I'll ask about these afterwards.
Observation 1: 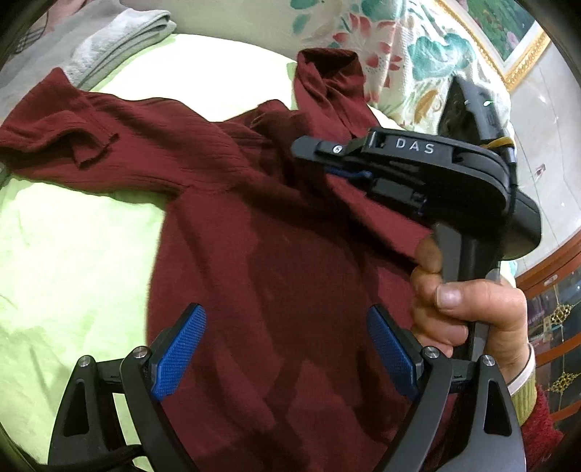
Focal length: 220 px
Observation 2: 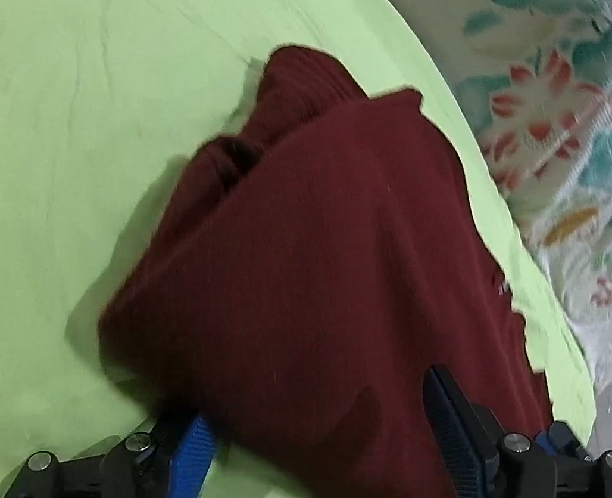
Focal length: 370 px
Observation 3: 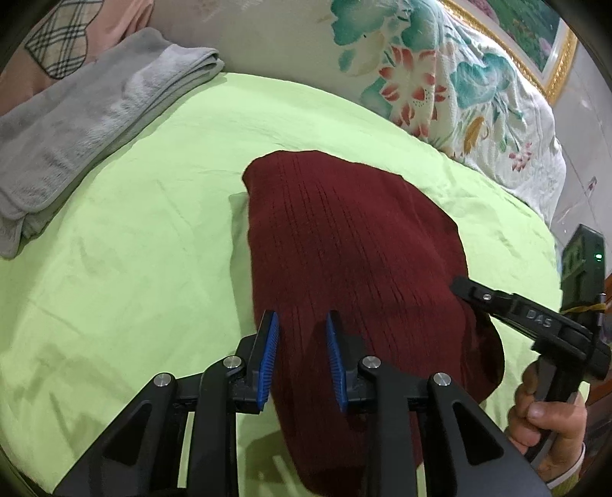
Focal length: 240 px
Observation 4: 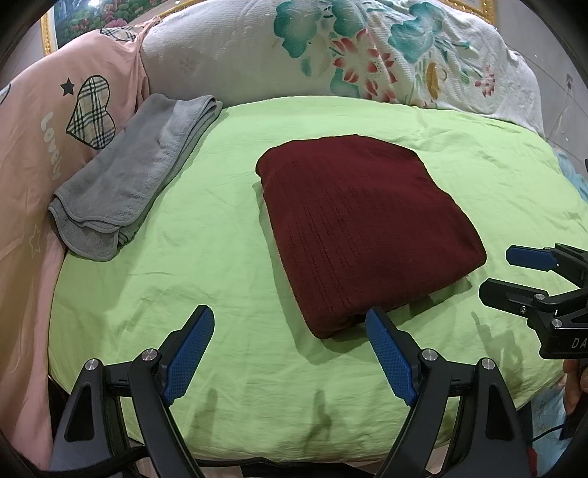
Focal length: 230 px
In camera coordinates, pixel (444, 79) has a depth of 0.435 meters.
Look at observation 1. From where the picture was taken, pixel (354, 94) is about 0.372 meters away.
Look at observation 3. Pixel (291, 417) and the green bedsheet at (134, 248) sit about 0.187 meters from each other.
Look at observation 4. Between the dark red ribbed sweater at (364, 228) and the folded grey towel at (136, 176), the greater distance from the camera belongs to the folded grey towel.
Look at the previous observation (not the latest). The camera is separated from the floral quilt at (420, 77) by 0.354 meters.
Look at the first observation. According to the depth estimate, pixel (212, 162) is 0.189 meters from the camera.
